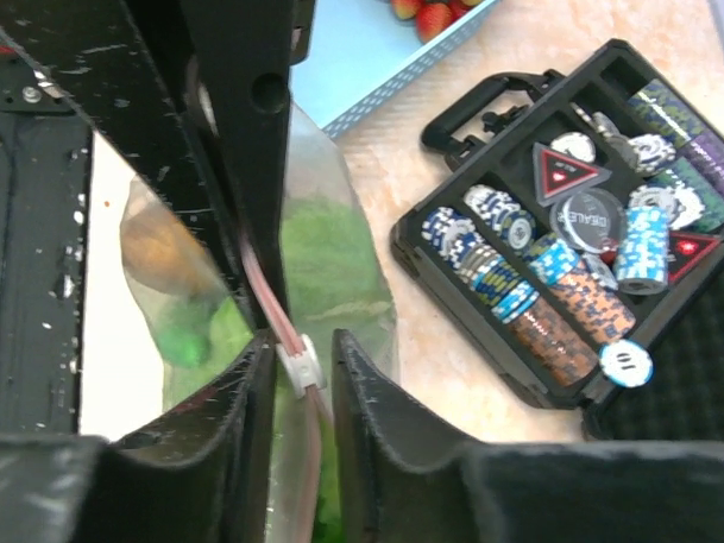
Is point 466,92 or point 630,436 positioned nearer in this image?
point 630,436

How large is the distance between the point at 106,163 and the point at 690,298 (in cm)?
53.1

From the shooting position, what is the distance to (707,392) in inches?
16.90

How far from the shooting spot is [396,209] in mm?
494

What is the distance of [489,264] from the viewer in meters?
0.43

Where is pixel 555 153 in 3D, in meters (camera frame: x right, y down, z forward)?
(0.177, -0.109, 0.490)

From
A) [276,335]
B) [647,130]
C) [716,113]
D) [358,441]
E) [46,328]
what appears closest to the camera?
[358,441]

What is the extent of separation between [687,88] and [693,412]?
392 mm

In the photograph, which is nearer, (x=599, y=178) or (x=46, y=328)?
(x=46, y=328)

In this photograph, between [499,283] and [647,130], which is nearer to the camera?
[499,283]

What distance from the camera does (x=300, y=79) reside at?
0.50m

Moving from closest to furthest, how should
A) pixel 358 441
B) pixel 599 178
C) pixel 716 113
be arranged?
pixel 358 441 → pixel 599 178 → pixel 716 113

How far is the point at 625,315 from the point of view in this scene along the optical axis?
0.44m

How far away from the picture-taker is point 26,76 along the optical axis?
0.44 metres

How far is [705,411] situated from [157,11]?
478 millimetres

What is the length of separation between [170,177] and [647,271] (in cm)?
43.4

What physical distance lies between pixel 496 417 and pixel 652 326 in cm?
15.3

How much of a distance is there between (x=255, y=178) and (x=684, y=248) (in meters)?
0.48

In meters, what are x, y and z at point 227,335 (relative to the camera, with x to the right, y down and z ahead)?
(-0.044, 0.021, 0.165)

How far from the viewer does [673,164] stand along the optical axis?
49.2 cm

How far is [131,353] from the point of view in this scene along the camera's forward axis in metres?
0.41

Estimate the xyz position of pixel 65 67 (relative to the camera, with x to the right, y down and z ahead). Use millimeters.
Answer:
(-50, -35, 83)

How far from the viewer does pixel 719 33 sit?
2.181ft
